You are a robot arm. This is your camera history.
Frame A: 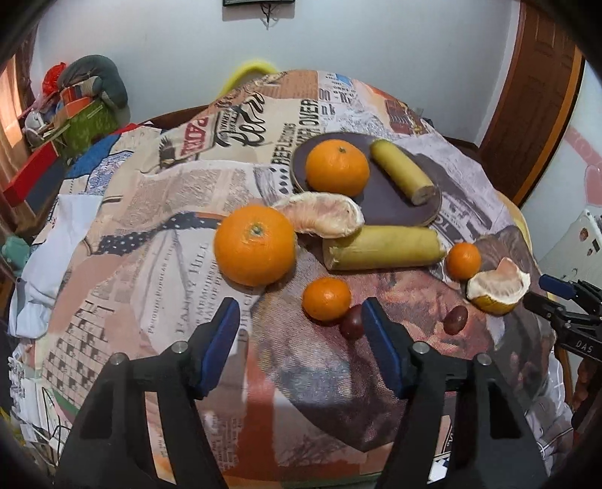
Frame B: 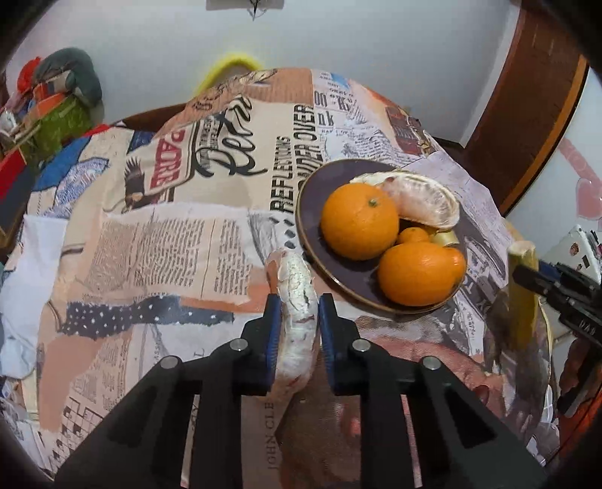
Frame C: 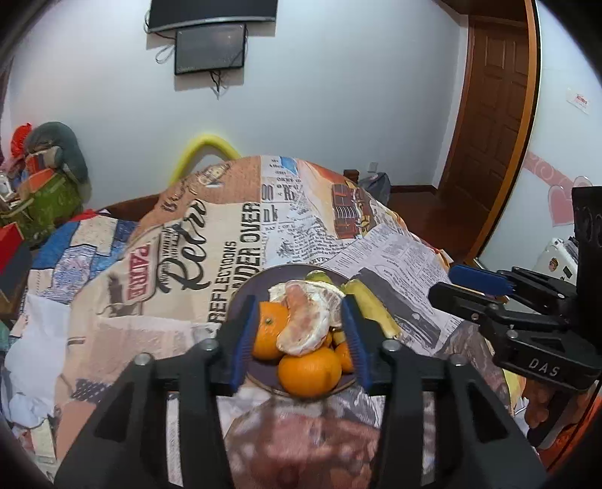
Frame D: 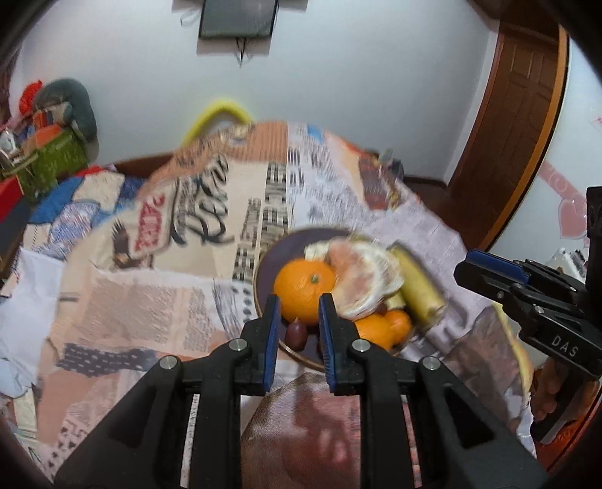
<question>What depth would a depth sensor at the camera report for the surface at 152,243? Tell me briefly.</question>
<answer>10.4in from the camera.</answer>
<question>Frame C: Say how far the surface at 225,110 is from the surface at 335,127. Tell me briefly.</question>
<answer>Around 29.6in, point to point.</answer>
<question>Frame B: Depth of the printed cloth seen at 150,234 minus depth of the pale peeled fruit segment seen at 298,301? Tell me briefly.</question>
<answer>2.4in more distance.</answer>
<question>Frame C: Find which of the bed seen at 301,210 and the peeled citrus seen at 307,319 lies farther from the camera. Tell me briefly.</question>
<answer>The bed.</answer>
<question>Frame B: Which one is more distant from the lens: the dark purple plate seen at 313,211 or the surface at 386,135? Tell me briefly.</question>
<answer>The farther one is the surface at 386,135.</answer>
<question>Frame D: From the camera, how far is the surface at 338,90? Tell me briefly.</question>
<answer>Approximately 49.1in.</answer>
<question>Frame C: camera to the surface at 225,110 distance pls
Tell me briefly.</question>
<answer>Estimated at 45.8in.</answer>
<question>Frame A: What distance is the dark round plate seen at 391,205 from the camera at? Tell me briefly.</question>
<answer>It's roughly 9.9in from the lens.</answer>
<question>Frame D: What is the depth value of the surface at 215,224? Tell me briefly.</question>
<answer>13.2in from the camera.</answer>
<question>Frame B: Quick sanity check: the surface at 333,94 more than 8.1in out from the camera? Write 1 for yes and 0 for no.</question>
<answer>1</answer>
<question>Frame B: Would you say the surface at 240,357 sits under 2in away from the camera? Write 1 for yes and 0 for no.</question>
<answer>0</answer>
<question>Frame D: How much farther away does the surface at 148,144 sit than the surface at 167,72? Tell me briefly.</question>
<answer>The surface at 148,144 is 10.0in farther back.</answer>
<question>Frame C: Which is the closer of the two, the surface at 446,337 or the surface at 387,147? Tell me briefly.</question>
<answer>The surface at 446,337, it seems.</answer>
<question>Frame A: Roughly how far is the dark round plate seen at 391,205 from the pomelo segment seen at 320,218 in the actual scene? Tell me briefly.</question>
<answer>Around 4.5in, point to point.</answer>
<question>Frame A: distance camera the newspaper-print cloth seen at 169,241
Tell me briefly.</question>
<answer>7.3in from the camera.</answer>
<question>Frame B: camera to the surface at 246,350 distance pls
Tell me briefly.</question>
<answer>Roughly 3.0in.</answer>
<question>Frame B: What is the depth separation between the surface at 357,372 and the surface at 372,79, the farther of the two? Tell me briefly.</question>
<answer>Just about 45.9in.</answer>
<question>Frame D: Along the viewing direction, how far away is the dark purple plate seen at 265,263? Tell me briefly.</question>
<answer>10.1in or so.</answer>
